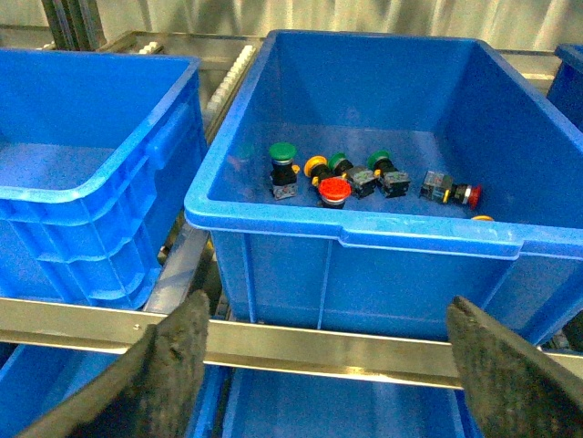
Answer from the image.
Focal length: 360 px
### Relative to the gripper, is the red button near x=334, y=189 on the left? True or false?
False

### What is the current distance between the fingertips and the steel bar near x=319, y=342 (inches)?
About 10.3 inches

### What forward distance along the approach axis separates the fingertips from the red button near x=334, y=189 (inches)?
About 14.7 inches

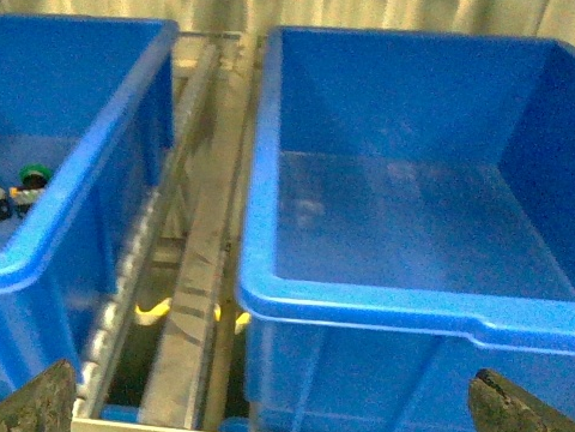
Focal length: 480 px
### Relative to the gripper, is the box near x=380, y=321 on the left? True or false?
False

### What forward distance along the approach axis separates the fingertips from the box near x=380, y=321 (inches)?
About 4.5 inches

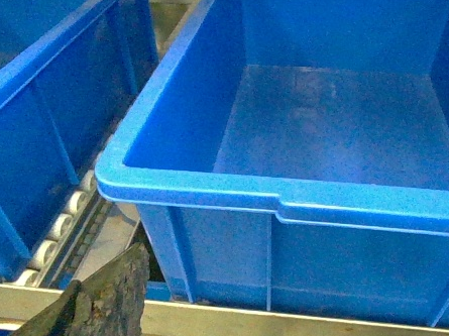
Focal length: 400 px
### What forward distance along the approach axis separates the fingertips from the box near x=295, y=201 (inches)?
About 4.2 inches

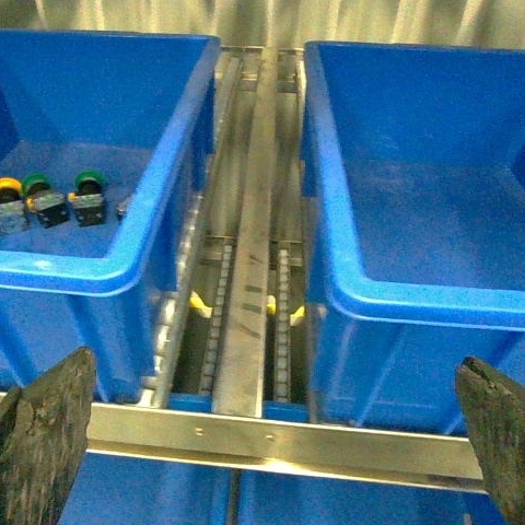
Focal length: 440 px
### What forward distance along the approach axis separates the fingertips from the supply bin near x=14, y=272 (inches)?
About 5.3 inches

